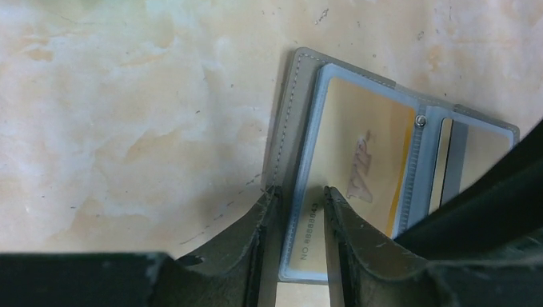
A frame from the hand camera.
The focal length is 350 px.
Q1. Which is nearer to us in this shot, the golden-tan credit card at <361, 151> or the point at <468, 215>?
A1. the point at <468, 215>

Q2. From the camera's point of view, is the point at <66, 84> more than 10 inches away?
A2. no

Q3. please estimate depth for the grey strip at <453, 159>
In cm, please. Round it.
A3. 18 centimeters

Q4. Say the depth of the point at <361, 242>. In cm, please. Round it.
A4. 9 centimeters

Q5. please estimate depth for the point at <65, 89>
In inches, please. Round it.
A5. 5 inches

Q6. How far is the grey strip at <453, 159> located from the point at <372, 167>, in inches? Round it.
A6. 2 inches

